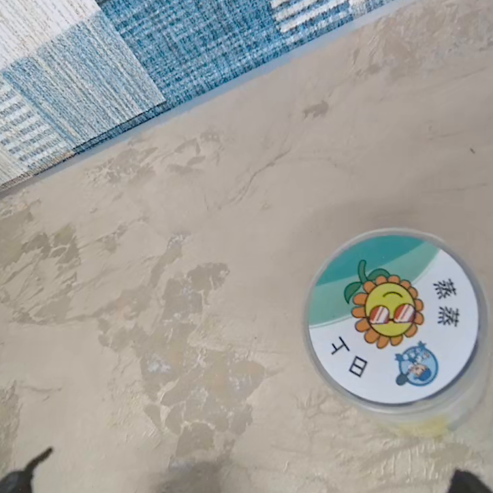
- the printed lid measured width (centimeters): 7.5
